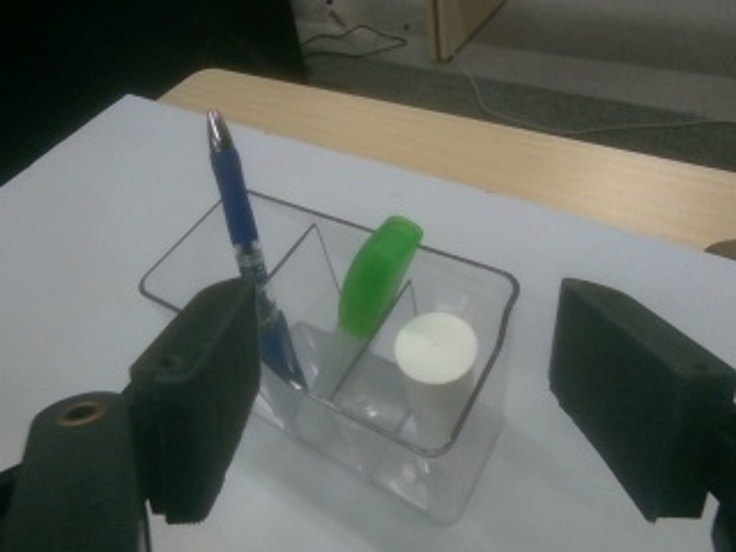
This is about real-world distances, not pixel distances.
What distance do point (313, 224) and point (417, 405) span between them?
3.18 inches

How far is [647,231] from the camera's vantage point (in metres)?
0.319

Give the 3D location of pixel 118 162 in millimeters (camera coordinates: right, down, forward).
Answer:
(-220, -100, 435)

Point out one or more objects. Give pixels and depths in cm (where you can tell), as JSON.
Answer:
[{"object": "green-capped marker", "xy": [376, 279], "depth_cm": 16.8}, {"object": "white cylindrical stick", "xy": [438, 350], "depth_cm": 16.3}, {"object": "clear plastic three-compartment organiser", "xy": [472, 346]}, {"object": "blue ballpoint pen", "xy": [244, 235], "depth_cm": 21.0}]

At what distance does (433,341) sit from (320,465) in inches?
4.29

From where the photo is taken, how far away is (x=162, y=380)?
6.4cm

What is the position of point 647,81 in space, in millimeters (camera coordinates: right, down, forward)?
(842, -587, 1511)

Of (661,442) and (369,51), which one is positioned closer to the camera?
(661,442)

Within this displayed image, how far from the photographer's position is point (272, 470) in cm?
23.9

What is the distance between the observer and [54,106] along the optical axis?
80.6cm

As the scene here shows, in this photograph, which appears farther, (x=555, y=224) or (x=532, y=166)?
(x=532, y=166)

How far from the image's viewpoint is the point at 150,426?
66mm

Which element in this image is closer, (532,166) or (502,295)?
(502,295)

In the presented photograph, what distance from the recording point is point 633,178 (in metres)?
0.351

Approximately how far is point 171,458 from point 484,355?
0.129 meters

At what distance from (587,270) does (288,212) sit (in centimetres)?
17.6

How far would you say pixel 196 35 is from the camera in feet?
3.580

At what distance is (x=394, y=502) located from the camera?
22.2 cm
